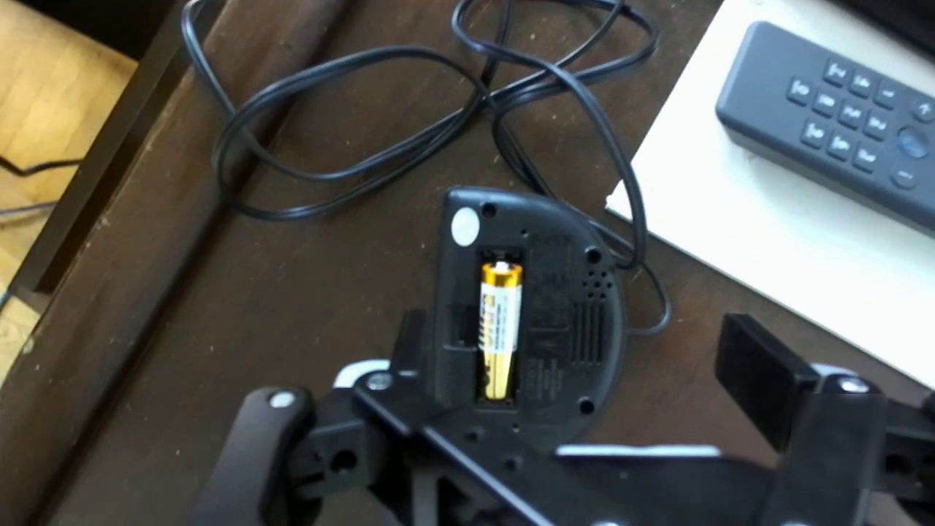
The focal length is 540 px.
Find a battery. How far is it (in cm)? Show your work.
Position in the image: (501, 328)
Edges: (496, 400), (502, 261)
Apparent size = √((502 - 496)² + (400 - 261)²) = 139 px
Physical size ≈ 5.0 cm
Distance = focal length · physical size / apparent size = 540 · 5.0 / 139 = 19.4 cm
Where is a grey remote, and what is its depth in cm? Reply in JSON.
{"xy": [832, 125], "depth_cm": 18.4}
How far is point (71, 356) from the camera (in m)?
0.23
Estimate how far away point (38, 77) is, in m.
1.03
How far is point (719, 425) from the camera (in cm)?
22.3
